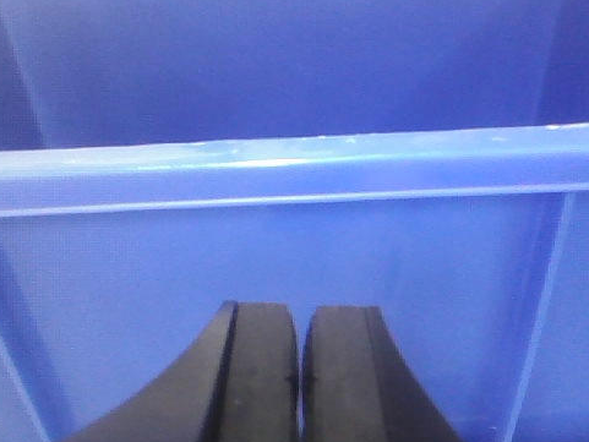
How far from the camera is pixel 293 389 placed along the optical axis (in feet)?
0.305

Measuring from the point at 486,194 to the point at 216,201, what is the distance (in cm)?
8.4

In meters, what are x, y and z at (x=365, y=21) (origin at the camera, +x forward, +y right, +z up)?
(0.486, 0.057, 0.161)

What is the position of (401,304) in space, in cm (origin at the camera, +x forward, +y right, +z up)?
(23.2, 4.0, -3.2)

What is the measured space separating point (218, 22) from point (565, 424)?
372 millimetres

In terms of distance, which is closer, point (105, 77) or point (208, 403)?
point (208, 403)

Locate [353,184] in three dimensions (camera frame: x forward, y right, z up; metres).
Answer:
(0.185, 0.018, 0.011)

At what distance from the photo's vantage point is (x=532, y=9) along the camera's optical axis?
1.618 feet

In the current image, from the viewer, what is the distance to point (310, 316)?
23.0cm

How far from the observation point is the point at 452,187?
0.187m

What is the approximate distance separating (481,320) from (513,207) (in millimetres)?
55

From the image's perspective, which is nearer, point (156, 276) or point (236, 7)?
point (156, 276)

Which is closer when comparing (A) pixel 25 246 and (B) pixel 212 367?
(B) pixel 212 367

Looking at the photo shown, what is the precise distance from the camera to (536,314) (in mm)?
227

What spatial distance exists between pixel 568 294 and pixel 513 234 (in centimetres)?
3.8

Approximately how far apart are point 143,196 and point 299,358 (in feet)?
0.318

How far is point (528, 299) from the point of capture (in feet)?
0.750

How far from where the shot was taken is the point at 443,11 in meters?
0.483

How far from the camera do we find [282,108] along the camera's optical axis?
1.718 feet

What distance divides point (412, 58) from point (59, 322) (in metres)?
0.373

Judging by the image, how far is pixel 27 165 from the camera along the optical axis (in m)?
0.184

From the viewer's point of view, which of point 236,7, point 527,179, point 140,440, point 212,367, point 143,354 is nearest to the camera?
point 140,440

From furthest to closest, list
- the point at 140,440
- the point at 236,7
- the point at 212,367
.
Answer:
the point at 236,7
the point at 212,367
the point at 140,440
